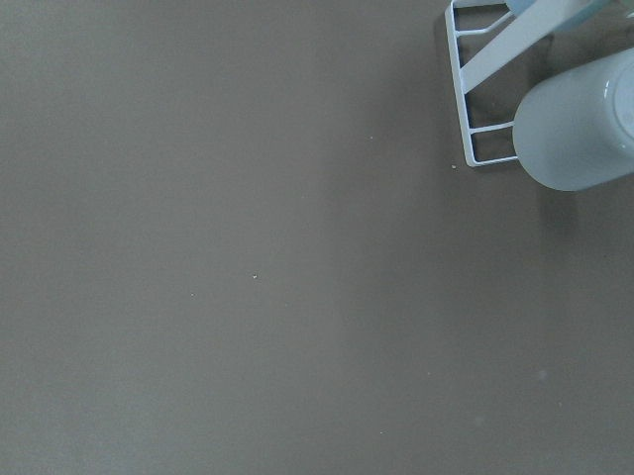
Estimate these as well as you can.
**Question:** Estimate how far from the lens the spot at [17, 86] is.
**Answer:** Roughly 35.5 centimeters

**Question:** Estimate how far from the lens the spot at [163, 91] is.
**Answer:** Roughly 36.2 centimeters

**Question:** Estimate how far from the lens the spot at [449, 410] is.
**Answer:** Roughly 37.9 centimeters

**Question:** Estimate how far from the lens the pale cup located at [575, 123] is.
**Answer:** Roughly 23.8 centimeters

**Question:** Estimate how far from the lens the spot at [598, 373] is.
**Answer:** Roughly 38.7 centimeters

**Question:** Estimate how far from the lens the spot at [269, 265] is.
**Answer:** Roughly 36.9 centimeters

